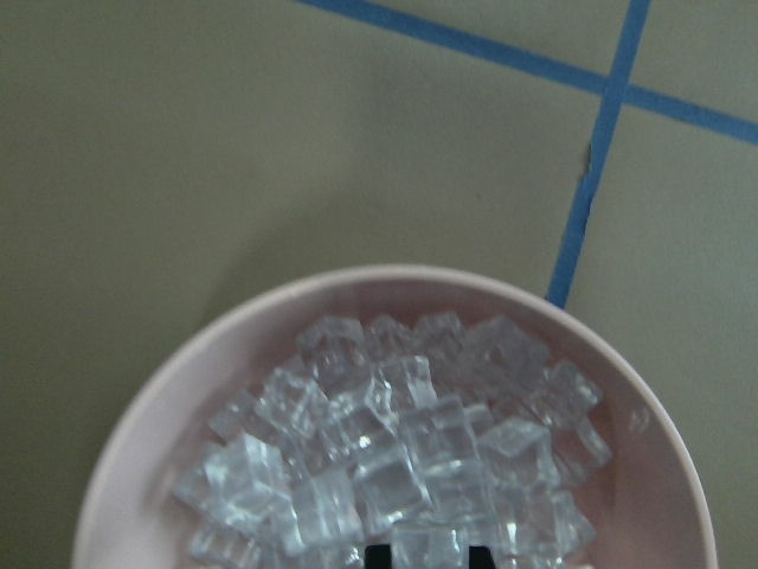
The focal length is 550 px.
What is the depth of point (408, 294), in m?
0.191
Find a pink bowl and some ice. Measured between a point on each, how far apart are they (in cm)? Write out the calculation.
Pink bowl: pixel (643, 503), depth ≈ 19.4 cm
Ice: pixel (514, 449), depth ≈ 20.9 cm
Gap across the image ≈ 4.5 cm
Depth gap = 20.9 − 19.4 = 1.5 cm
Distance = √(gap across the image² + depth gap²) = √(4.5² + 1.5²) = 4.7 cm
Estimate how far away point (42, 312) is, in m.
0.262
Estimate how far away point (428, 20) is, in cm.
26.8
